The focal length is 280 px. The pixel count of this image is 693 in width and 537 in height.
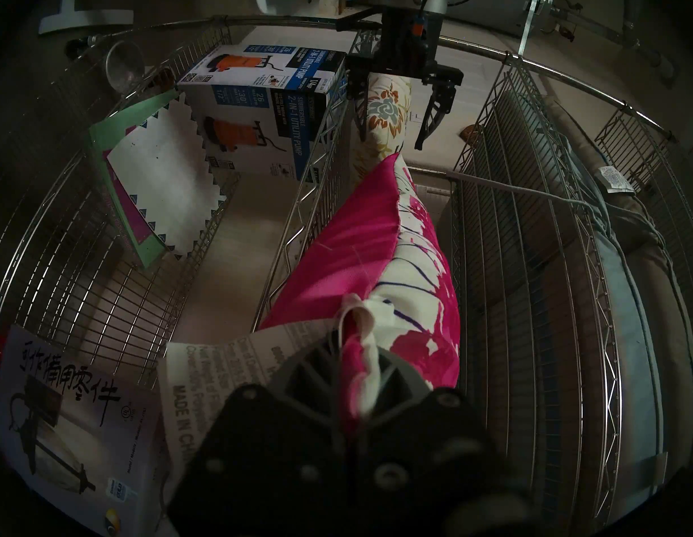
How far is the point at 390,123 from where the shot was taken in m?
0.463

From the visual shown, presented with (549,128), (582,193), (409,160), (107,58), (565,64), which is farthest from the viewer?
(565,64)

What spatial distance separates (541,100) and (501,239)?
28.5cm

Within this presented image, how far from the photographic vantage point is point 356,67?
0.315 meters

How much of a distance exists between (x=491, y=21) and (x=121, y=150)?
2.478 meters

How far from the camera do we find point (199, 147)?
57.2 centimetres

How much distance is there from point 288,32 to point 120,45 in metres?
1.358

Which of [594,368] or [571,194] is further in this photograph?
[571,194]

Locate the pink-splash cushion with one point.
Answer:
(364, 245)

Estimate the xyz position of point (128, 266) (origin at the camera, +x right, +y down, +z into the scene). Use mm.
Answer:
(-450, -4, 516)

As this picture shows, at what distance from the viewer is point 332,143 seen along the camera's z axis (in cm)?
36.2

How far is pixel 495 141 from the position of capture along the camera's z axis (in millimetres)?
651

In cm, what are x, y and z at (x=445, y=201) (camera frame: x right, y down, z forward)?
(39.3, -26.9, 106.7)

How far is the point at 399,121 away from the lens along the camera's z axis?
488mm

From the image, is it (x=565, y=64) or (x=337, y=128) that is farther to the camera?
(x=565, y=64)

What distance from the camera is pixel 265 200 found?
93.5 cm

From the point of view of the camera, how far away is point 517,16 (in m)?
1.474

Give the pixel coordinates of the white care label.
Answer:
(220, 366)

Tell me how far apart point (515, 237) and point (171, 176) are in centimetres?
69.3
